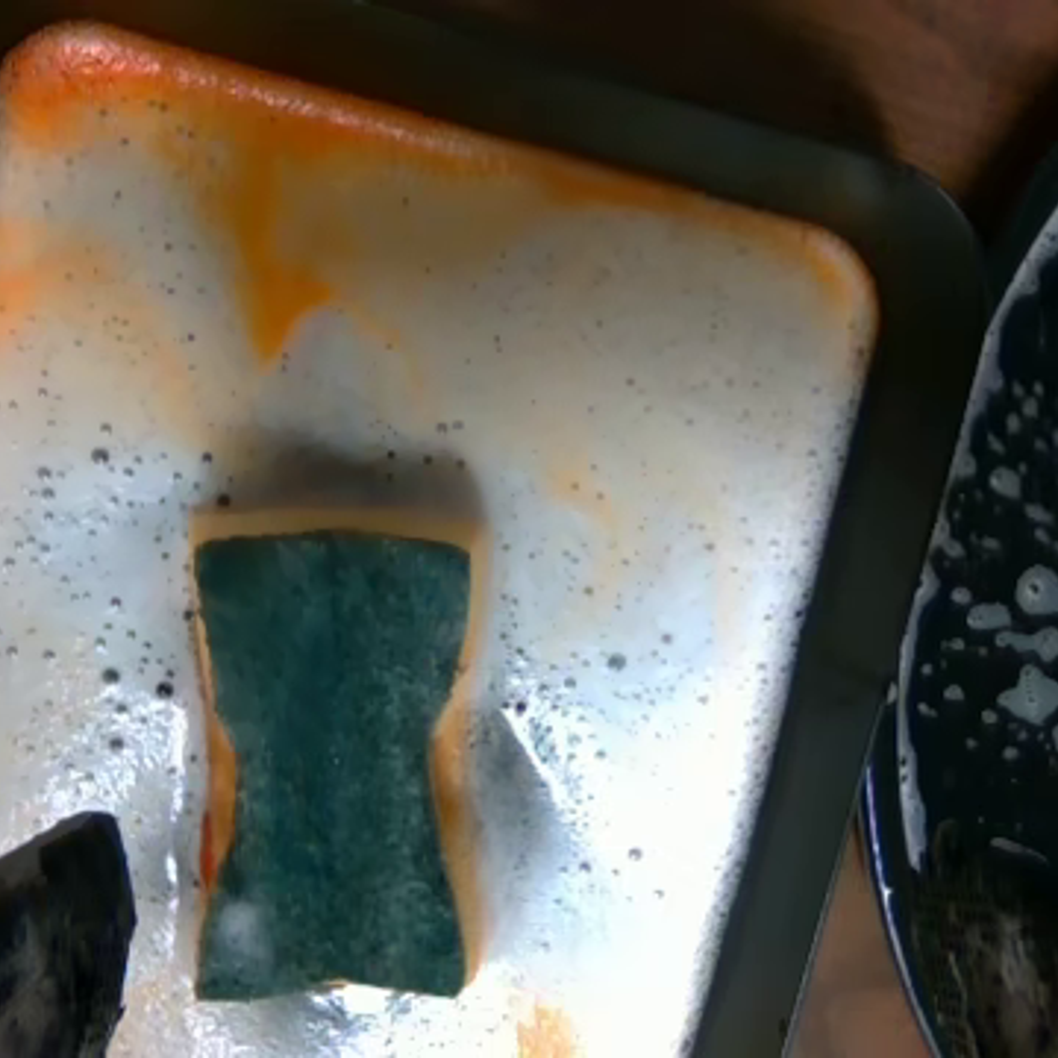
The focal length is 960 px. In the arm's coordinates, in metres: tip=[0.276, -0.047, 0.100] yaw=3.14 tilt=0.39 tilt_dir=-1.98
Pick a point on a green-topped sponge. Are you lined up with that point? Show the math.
Green-topped sponge: at (330, 589)
Spot straight below the gripper: (450, 675)
Offset right in the picture ~ -0.021 m
Offset up in the picture ~ 0.017 m
Picture right, in the arm's axes = (cos(yaw), sin(yaw)) = (cos(3.14), sin(3.14)) = (-1.000, 0.002)
Picture up, in the arm's axes = (-sin(yaw), cos(yaw)) = (-0.002, -1.000)
Move = offset right * picture right + offset up * picture up = -0.021 * (-1.000, 0.002) + 0.017 * (-0.002, -1.000) = (0.021, -0.017) m
Goal = tip + move = (0.276, -0.047) + (0.021, -0.017) = (0.297, -0.064) m
Distance to move = sqrt(0.021**2 + (-0.017)**2) = 0.027 m
Lined up (within 0.02 m)? 0.027 >= 0.02, so no
